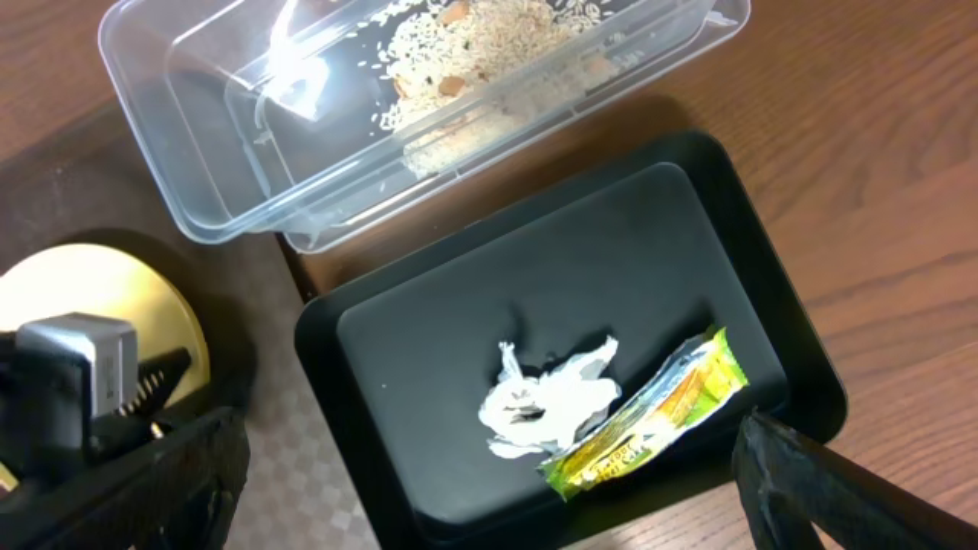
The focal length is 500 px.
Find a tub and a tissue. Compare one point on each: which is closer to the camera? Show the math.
Tub: at (229, 199), depth ≈ 26.7 cm
Tissue: at (544, 399), depth ≈ 29.6 cm
Comparison: 26.7 < 29.6
Closer to the camera: tub
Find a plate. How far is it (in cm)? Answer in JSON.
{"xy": [92, 298], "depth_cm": 35.4}
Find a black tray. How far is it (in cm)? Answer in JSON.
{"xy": [457, 306], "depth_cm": 32.1}
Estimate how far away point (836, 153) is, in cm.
29.4
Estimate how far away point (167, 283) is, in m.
0.340
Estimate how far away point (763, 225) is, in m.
0.299
